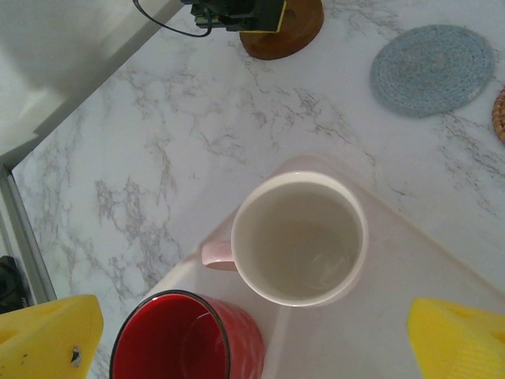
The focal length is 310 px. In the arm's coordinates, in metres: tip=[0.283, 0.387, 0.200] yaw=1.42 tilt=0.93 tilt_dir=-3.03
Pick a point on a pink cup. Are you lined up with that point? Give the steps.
Pink cup: at (300, 237)
Going straight down, the gripper lands at: (330, 331)
Error right in the picture ≈ -0.018 m
Error up in the picture ≈ 0.077 m
Picture right, in the arm's axes = (cos(yaw), sin(yaw)) = (cos(1.42), sin(1.42)) = (0.150, 0.989)
Picture up, in the arm's axes = (-sin(yaw), cos(yaw)) = (-0.989, 0.150)
Move = error right × picture right + error up × picture up = -0.018 × (0.150, 0.989) + 0.077 × (-0.989, 0.150) = (-0.079, -0.006) m
New position = tip + move = (0.283, 0.387) + (-0.079, -0.006) = (0.204, 0.381) m
Length of the move = √((-0.079)² + (-0.006)²) = 0.079 m
Lined up (within 0.02 m)? 0.079 ≥ 0.02, so no
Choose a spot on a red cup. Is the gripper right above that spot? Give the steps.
Red cup: at (185, 339)
Going straight down, the gripper lands at: (330, 331)
Error right in the picture ≈ -0.126 m
Error up in the picture ≈ -0.005 m
Picture right, in the arm's axes = (cos(yaw), sin(yaw)) = (cos(1.42), sin(1.42)) = (0.150, 0.989)
Picture up, in the arm's axes = (-sin(yaw), cos(yaw)) = (-0.989, 0.150)
Move = error right × picture right + error up × picture up = -0.126 × (0.150, 0.989) + (-0.005) × (-0.989, 0.150) = (-0.014, -0.125) m
New position = tip + move = (0.283, 0.387) + (-0.014, -0.125) = (0.269, 0.262) m
Length of the move = √((-0.014)² + (-0.125)²) = 0.126 m
Lined up (within 0.02 m)? 0.126 ≥ 0.02, so no
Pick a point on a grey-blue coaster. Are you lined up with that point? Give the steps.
Grey-blue coaster: at (432, 70)
Going straight down, the gripper lands at: (330, 331)
Error right in the picture ≈ 0.123 m
Error up in the picture ≈ 0.229 m
Picture right, in the arm's axes = (cos(yaw), sin(yaw)) = (cos(1.42), sin(1.42)) = (0.150, 0.989)
Picture up, in the arm's axes = (-sin(yaw), cos(yaw)) = (-0.989, 0.150)
Move = error right × picture right + error up × picture up = 0.123 × (0.150, 0.989) + 0.229 × (-0.989, 0.150) = (-0.208, 0.156) m
New position = tip + move = (0.283, 0.387) + (-0.208, 0.156) = (0.075, 0.543) m
Length of the move = √((-0.208)² + 0.156²) = 0.260 m
Lined up (within 0.02 m)? 0.260 ≥ 0.02, so no
